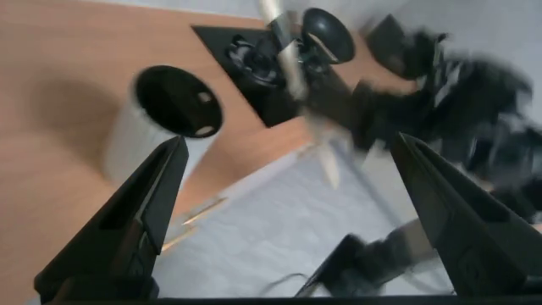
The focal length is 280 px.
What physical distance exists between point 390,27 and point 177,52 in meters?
1.421

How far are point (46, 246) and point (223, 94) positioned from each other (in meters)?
0.543

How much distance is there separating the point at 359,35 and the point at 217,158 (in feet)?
4.992

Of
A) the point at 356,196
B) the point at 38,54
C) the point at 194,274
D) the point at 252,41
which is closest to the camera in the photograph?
the point at 38,54

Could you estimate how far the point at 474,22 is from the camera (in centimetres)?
175.7

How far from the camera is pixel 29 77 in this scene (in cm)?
48.2

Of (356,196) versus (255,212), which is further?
(356,196)

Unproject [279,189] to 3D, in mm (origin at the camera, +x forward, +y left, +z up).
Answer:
(1889, -73, -228)

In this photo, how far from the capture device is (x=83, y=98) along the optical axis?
0.520 meters

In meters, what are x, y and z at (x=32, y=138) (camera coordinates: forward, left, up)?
(0.432, 0.378, 0.028)

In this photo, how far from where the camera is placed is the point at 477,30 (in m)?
1.765

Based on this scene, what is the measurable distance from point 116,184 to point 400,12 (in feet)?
7.220

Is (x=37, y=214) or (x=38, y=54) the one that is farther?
(x=38, y=54)

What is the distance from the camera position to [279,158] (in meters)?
0.790

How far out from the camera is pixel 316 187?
2183mm

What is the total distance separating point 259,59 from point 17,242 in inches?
33.04

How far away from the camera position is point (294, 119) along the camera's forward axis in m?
0.935

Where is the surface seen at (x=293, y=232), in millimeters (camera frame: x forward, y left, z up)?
(1826, -161, -509)

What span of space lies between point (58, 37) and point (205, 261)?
1.096 meters

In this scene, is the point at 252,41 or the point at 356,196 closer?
the point at 252,41

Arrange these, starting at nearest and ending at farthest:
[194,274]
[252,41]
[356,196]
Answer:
[252,41] < [194,274] < [356,196]

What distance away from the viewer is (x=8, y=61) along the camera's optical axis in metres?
0.476

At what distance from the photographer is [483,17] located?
1.729 metres
